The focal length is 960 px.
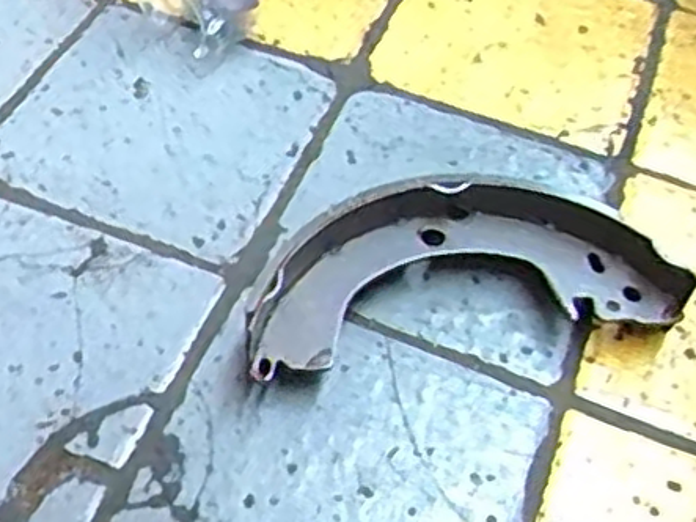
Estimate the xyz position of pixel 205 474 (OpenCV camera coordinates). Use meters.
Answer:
(-0.056, 0.084, 0.377)

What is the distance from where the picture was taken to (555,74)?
559 millimetres

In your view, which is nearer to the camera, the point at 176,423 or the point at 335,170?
the point at 176,423

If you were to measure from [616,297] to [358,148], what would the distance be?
154 mm

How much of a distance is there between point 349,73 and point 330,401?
208 millimetres

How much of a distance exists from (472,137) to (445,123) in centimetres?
1.7

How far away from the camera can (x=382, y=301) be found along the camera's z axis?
17.20 inches

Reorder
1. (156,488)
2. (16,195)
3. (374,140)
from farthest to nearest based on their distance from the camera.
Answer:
(374,140) → (16,195) → (156,488)

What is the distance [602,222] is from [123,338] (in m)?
0.217

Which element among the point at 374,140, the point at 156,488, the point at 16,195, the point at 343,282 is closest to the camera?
the point at 156,488

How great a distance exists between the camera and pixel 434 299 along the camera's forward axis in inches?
17.36

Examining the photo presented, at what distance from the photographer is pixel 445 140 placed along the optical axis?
20.04 inches

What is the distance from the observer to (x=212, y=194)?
46.8 centimetres

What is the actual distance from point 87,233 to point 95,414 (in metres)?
0.097

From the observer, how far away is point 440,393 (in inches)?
16.14

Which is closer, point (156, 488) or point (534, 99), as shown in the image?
point (156, 488)

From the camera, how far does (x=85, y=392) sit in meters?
0.392

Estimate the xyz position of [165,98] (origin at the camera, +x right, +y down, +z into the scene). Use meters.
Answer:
(-0.097, -0.086, 0.507)

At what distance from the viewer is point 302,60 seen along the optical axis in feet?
1.768

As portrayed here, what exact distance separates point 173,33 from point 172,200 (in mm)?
125

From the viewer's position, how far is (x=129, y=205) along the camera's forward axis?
18.08 inches

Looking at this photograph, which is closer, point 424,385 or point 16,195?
point 424,385

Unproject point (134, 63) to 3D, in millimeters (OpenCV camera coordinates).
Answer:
(-116, -107, 518)
